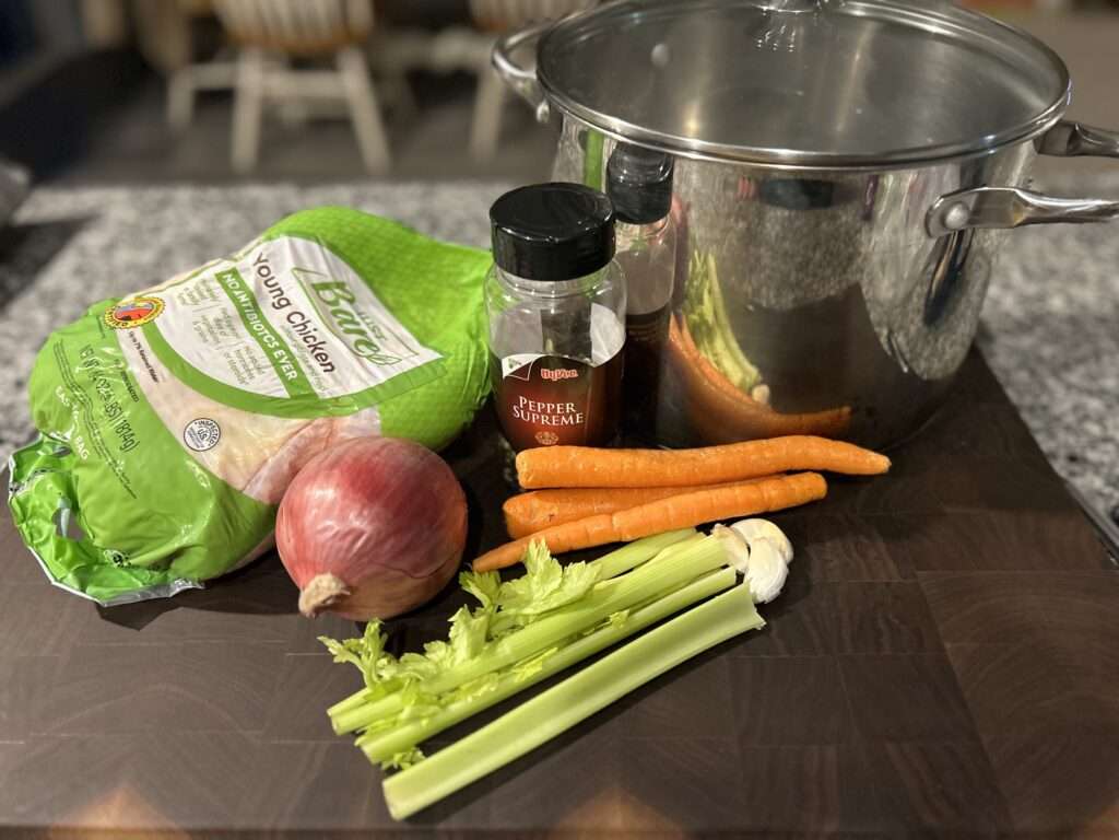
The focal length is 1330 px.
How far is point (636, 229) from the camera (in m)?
0.621
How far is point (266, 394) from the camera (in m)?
0.618
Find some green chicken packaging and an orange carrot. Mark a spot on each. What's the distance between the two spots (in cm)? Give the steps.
Green chicken packaging: at (237, 395), depth ≈ 61.3 cm
Orange carrot: at (692, 465), depth ≈ 65.1 cm
Difference in the image plane ≈ 21.6 cm
Depth difference = 65.1 - 61.3 = 3.8 cm
Straight-line distance = sqrt(difference in the image plane^2 + depth difference^2) = sqrt(21.6^2 + 3.8^2) = 21.9 cm
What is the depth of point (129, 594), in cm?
60.8
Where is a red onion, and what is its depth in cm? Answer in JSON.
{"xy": [370, 528], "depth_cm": 56.3}
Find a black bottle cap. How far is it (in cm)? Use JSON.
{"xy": [552, 231], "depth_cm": 57.0}
